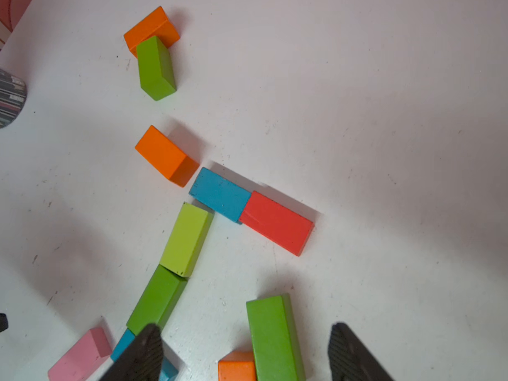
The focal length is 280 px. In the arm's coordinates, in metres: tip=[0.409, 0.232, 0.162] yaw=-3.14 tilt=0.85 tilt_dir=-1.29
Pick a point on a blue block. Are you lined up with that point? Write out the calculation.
Blue block: pixel (218, 193)
Spot straight below the gripper: (303, 309)
Error right in the picture ≈ -0.073 m
Error up in the picture ≈ 0.094 m
Picture right, in the arm's axes = (cos(yaw), sin(yaw)) = (cos(-3.14), sin(-3.14)) = (-1.000, -0.002)
Picture up, in the arm's axes = (-sin(yaw), cos(yaw)) = (0.002, -1.000)
Move = error right × picture right + error up × picture up = -0.073 × (-1.000, -0.002) + 0.094 × (0.002, -1.000) = (0.073, -0.094) m
New position = tip + move = (0.409, 0.232) + (0.073, -0.094) = (0.482, 0.138) m
Length of the move = √(0.073² + (-0.094)²) = 0.119 m
Lined up (within 0.02 m)? 0.119 ≥ 0.02, so no
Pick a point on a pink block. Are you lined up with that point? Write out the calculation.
Pink block: pixel (74, 367)
Spot straight below the gripper: (303, 309)
Error right in the picture ≈ -0.214 m
Error up in the picture ≈ -0.054 m
Picture right, in the arm's axes = (cos(yaw), sin(yaw)) = (cos(-3.14), sin(-3.14)) = (-1.000, -0.002)
Picture up, in the arm's axes = (-sin(yaw), cos(yaw)) = (0.002, -1.000)
Move = error right × picture right + error up × picture up = -0.214 × (-1.000, -0.002) + (-0.054) × (0.002, -1.000) = (0.214, 0.054) m
New position = tip + move = (0.409, 0.232) + (0.214, 0.054) = (0.623, 0.286) m
Length of the move = √(0.214² + 0.054²) = 0.221 m
Lined up (within 0.02 m)? 0.221 ≥ 0.02, so no
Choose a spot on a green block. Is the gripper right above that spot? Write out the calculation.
Green block: pixel (274, 334)
Spot straight below the gripper: (303, 309)
Error right in the picture ≈ -0.018 m
Error up in the picture ≈ -0.015 m
Picture right, in the arm's axes = (cos(yaw), sin(yaw)) = (cos(-3.14), sin(-3.14)) = (-1.000, -0.002)
Picture up, in the arm's axes = (-sin(yaw), cos(yaw)) = (0.002, -1.000)
Move = error right × picture right + error up × picture up = -0.018 × (-1.000, -0.002) + (-0.015) × (0.002, -1.000) = (0.018, 0.015) m
New position = tip + move = (0.409, 0.232) + (0.018, 0.015) = (0.427, 0.247) m
Length of the move = √(0.018² + 0.015²) = 0.023 m
Lined up (within 0.02 m)? 0.023 ≥ 0.02, so no
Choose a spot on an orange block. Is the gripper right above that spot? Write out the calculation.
Orange block: pixel (155, 146)
Spot straight below the gripper: (303, 309)
Error right in the picture ≈ -0.139 m
Error up in the picture ≈ 0.141 m
Picture right, in the arm's axes = (cos(yaw), sin(yaw)) = (cos(-3.14), sin(-3.14)) = (-1.000, -0.002)
Picture up, in the arm's axes = (-sin(yaw), cos(yaw)) = (0.002, -1.000)
Move = error right × picture right + error up × picture up = -0.139 × (-1.000, -0.002) + 0.141 × (0.002, -1.000) = (0.139, -0.141) m
New position = tip + move = (0.409, 0.232) + (0.139, -0.141) = (0.548, 0.091) m
Length of the move = √(0.139² + (-0.141)²) = 0.198 m
Lined up (within 0.02 m)? 0.198 ≥ 0.02, so no
